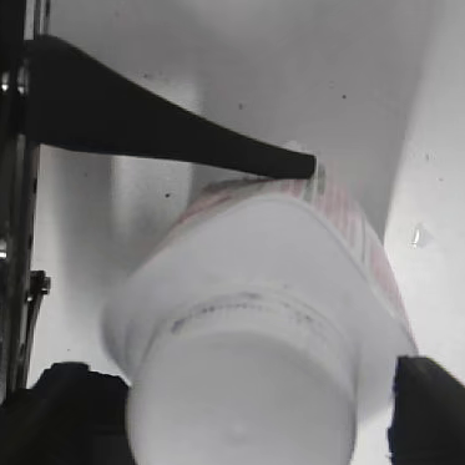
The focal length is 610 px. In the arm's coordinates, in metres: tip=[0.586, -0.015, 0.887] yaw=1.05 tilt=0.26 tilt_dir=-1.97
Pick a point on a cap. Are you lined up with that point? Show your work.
Cap: at (241, 430)
Going straight down, the gripper lands at: (244, 404)
Gap right in the picture: about 0.002 m
Gap up in the picture: about 0.006 m (measured in the arm's xy plane; from this camera angle, the point appears below the landing spot)
Picture right, in the arm's axes = (cos(yaw), sin(yaw)) = (cos(1.05), sin(1.05)) = (0.498, 0.867)
Picture up, in the arm's axes = (-sin(yaw), cos(yaw)) = (-0.867, 0.498)
Move = gap right * picture right + gap up * picture up = 0.002 * (0.498, 0.867) + 0.006 * (-0.867, 0.498) = (-0.004, 0.005) m
Target = tip + move = (0.586, -0.015) + (-0.004, 0.005) = (0.582, -0.010) m
Distance to move = sqrt((-0.004)^2 + 0.005^2) = 0.006 m
Lined up (within 0.02 m)? 0.006 < 0.02, so yes
